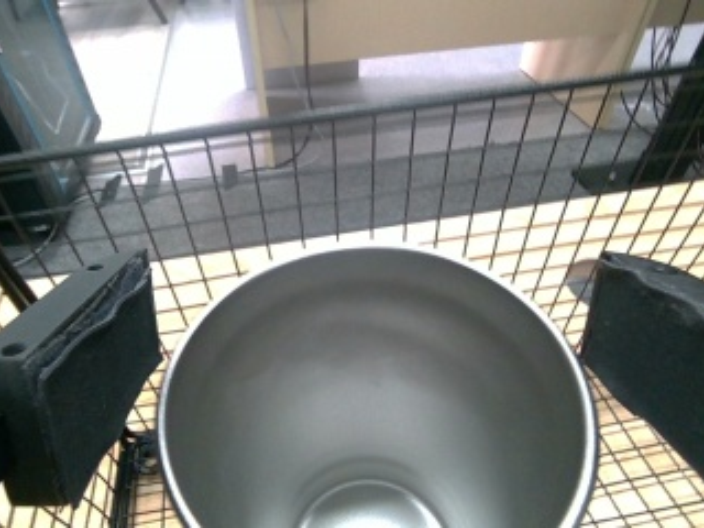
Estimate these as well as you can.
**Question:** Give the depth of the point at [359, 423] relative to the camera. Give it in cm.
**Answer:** 16.5 centimeters

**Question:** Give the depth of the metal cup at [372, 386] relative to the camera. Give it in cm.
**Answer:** 15.7 centimeters

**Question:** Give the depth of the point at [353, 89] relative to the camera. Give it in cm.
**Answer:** 201.6 centimeters

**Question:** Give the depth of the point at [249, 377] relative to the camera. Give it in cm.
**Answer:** 13.4 centimeters

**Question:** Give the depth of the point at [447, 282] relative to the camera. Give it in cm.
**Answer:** 12.6 centimeters

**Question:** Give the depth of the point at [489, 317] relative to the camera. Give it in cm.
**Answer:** 12.3 centimeters

